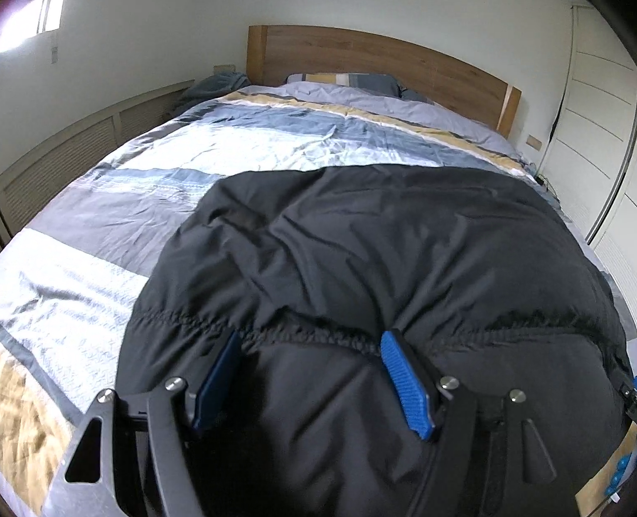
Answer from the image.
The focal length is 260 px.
What's the range from the camera to the wooden headboard located at (377,64)? A rough figure will do. -> 1210mm
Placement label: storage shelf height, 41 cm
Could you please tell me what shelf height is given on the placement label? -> 41 cm
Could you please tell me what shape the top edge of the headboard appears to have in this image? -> Gently curved, like an arch
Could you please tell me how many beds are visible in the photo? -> There is one bed.
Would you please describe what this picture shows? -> A black, puffy quilted item lies on a bed with striped bedding and a wooden headboard, with black and blue gripper fingers in the foreground.
